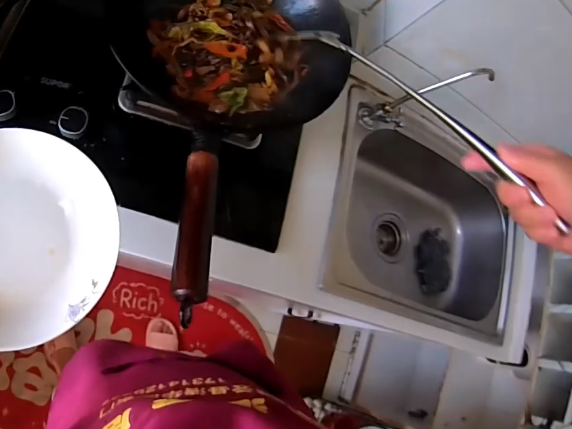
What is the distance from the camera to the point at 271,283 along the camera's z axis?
1.958 feet

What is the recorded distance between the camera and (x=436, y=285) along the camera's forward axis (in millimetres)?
936

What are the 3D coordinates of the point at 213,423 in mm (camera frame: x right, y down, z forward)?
(-43, 136, 246)

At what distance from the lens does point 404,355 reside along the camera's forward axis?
156.1 cm

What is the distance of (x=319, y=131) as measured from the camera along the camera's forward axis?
67.9cm

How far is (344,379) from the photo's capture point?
4.882 feet

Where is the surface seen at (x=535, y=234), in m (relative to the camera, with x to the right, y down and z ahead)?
(0.209, 0.007, 0.300)

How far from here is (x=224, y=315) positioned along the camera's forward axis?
53.49 inches

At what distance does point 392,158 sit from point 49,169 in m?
0.910

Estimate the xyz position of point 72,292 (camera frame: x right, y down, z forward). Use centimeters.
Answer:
(-17.8, 6.3, 31.2)

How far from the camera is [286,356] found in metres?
1.401

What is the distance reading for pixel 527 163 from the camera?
0.309 metres

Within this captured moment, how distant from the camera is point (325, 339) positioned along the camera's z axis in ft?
4.915
